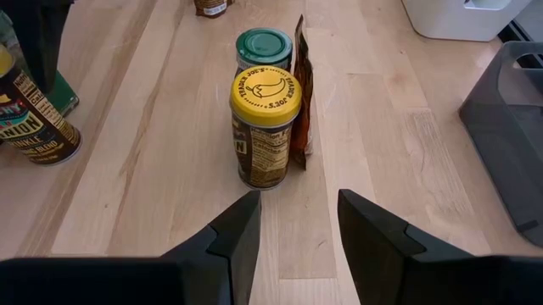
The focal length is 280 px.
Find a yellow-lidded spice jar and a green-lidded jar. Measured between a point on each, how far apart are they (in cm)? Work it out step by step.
Yellow-lidded spice jar: at (266, 90), depth ~ 18.2 cm
Green-lidded jar: at (263, 43), depth ~ 21.3 cm
Offset in the image plane ~ 4.4 cm
Depth offset = 21.3 - 18.2 = 3.1 cm
Total distance = sqrt(offset in the image plane**2 + depth offset**2) = sqrt(4.4**2 + 3.1**2) = 5.4 cm
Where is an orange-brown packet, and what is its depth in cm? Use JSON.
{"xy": [300, 138], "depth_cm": 22.2}
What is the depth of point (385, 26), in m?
0.42
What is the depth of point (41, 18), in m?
0.17
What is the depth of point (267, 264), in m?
0.22
